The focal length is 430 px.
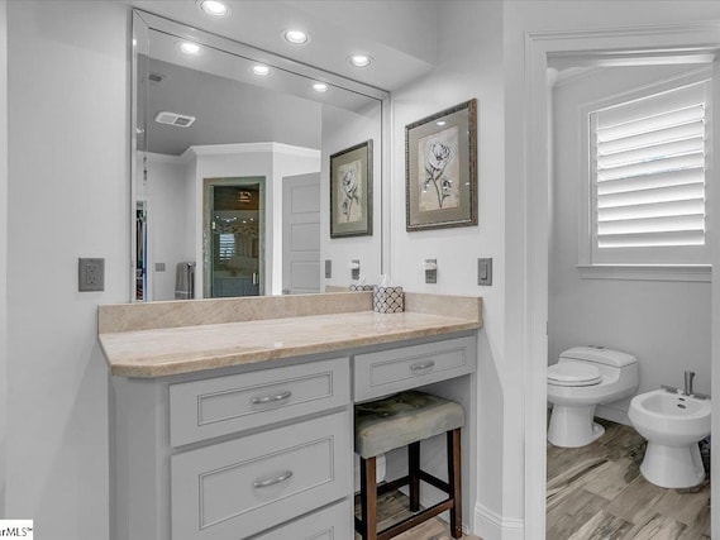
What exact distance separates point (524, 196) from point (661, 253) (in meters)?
1.60

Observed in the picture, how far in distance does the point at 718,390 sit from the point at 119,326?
7.35ft

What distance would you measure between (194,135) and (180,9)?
45 cm

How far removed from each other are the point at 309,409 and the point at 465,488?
977mm

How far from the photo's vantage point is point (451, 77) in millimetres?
1967

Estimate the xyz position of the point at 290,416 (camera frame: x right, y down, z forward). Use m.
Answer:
(-0.21, 0.44, 1.30)

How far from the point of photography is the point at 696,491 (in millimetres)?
2090

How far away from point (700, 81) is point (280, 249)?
8.56 feet

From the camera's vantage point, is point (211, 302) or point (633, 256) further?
point (633, 256)

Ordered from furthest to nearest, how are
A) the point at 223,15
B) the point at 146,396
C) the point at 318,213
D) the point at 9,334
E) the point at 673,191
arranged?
the point at 673,191
the point at 318,213
the point at 223,15
the point at 9,334
the point at 146,396

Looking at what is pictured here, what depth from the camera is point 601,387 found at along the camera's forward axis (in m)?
2.55

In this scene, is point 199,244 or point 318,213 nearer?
point 199,244

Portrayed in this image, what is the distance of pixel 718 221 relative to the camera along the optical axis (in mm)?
1602

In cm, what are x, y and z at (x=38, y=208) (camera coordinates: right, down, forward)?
(-103, -20, 141)

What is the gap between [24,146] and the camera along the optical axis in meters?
1.39

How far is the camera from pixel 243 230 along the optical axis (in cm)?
184

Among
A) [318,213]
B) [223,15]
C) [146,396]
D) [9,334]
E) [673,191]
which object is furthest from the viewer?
[673,191]

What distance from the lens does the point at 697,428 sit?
2.03 metres

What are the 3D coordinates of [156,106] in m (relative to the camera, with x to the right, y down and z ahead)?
(-0.78, -0.63, 1.67)

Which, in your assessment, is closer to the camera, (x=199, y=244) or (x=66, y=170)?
(x=66, y=170)

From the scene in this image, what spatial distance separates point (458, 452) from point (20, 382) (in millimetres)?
1613

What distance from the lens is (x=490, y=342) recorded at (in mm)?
1802

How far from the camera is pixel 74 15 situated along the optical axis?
1474 mm
